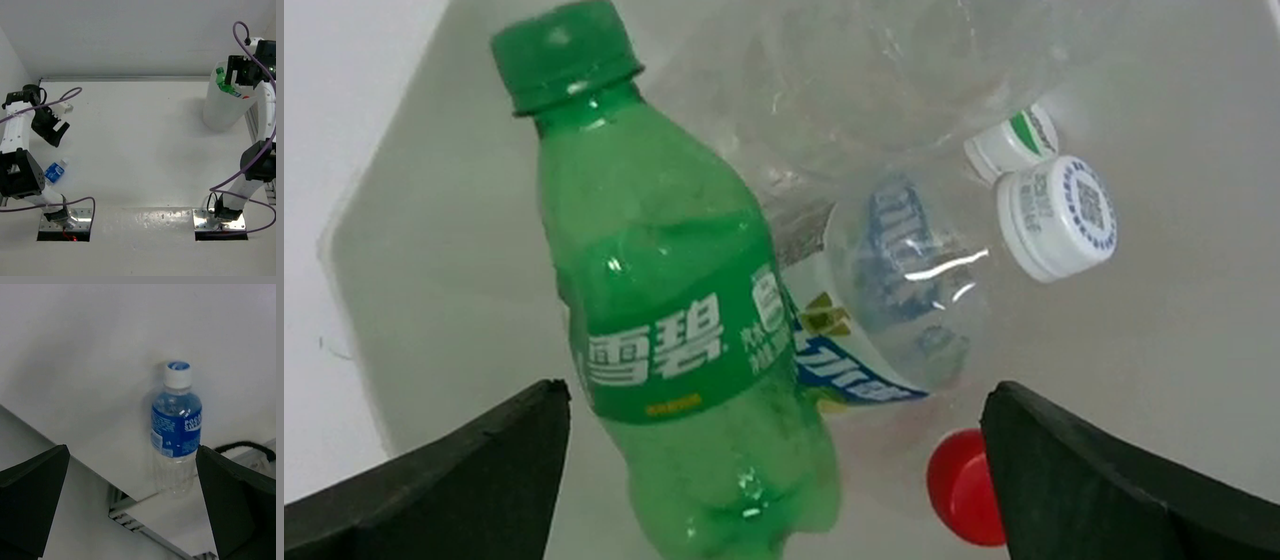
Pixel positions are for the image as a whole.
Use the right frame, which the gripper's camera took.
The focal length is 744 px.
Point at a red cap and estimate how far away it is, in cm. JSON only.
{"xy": [964, 485], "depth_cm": 20.9}
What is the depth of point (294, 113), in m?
0.439
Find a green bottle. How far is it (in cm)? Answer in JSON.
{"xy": [672, 353], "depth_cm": 17.6}
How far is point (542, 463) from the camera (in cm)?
13.1
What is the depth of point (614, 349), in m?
0.176
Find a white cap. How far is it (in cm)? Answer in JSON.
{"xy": [1058, 218], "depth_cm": 18.2}
